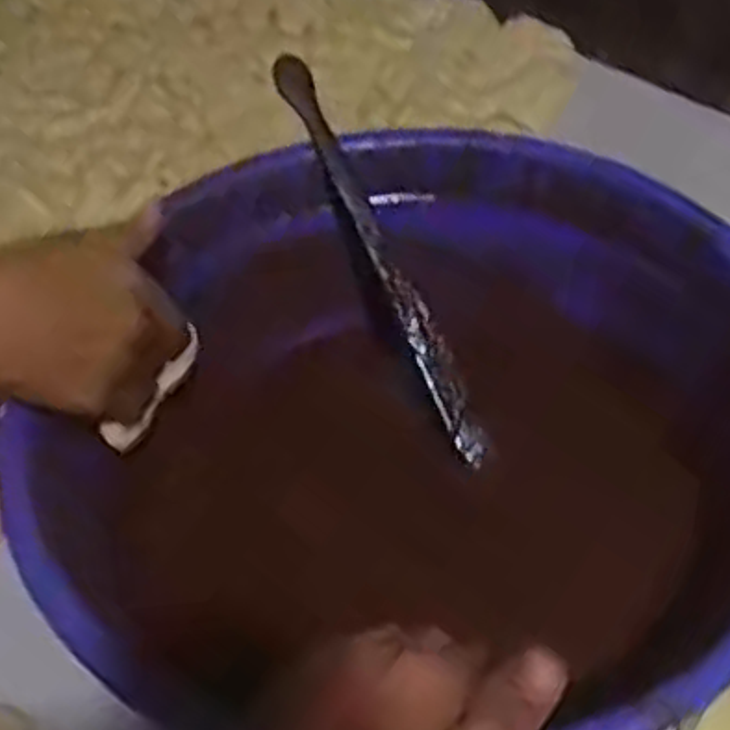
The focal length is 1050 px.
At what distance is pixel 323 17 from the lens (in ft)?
3.41

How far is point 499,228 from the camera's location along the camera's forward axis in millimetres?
667

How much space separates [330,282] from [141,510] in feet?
0.66

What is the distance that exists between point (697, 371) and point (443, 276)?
171 mm

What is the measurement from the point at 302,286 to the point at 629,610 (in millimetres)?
302

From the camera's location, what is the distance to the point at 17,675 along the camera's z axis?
69.9 cm

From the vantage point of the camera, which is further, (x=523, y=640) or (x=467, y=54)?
(x=467, y=54)

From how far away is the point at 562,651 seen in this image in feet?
2.09

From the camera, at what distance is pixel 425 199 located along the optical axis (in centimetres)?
68.3

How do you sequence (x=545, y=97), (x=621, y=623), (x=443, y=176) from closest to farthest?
(x=621, y=623)
(x=443, y=176)
(x=545, y=97)

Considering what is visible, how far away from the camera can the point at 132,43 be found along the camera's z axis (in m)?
1.03

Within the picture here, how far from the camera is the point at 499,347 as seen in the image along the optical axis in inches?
26.59

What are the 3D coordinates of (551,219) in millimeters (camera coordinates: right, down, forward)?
(117, -91, 655)

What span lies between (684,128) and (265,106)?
38.5cm

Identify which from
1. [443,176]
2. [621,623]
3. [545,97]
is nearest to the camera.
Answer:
[621,623]

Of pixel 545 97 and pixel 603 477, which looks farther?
pixel 545 97

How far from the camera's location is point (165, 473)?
28.63 inches

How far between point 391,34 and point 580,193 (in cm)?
45.2

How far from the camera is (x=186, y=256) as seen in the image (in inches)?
26.36

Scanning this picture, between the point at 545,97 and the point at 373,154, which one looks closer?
the point at 373,154

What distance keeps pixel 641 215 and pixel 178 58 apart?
555mm

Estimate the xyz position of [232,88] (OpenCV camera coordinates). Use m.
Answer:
(-0.120, -0.252, 0.960)

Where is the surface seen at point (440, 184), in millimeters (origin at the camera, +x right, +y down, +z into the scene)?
(49, -117, 681)
